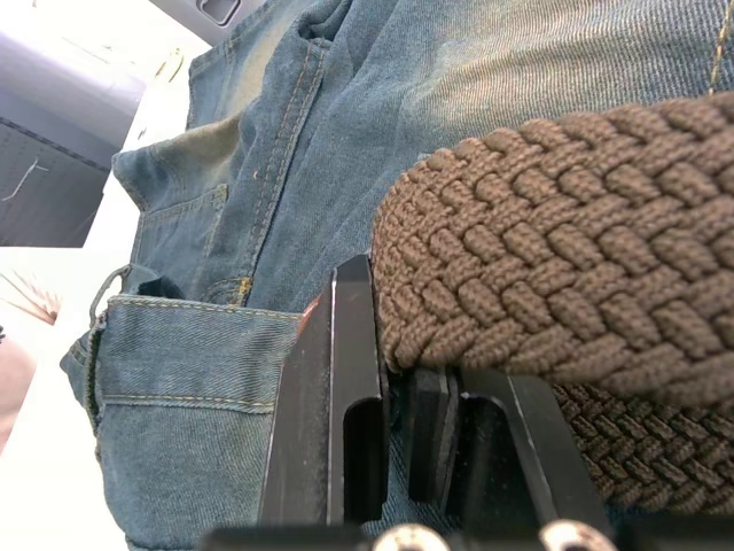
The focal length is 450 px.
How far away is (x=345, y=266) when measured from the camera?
3.16 inches

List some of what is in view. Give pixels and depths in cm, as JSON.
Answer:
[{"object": "braided belt", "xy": [574, 254], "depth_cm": 5.6}]

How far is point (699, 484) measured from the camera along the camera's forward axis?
7.2cm

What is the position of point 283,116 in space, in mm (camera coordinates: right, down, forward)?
(-44, -86, 254)

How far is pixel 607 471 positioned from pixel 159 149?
1.219 ft

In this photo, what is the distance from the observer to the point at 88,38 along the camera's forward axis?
2.194 ft

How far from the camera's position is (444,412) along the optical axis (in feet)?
0.203

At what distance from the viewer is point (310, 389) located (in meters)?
0.061

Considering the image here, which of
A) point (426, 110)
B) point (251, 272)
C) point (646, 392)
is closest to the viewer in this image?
point (646, 392)

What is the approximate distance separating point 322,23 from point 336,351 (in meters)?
0.250

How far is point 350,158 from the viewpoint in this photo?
197mm

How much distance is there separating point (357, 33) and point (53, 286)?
31.70 inches

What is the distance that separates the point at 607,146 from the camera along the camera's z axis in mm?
59

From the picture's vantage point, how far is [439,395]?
0.060 m

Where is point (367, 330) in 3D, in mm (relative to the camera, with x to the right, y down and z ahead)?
(1, 9, 65)

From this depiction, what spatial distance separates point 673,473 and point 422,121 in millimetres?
135

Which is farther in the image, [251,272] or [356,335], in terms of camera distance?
[251,272]

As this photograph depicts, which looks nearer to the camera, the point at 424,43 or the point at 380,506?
the point at 380,506
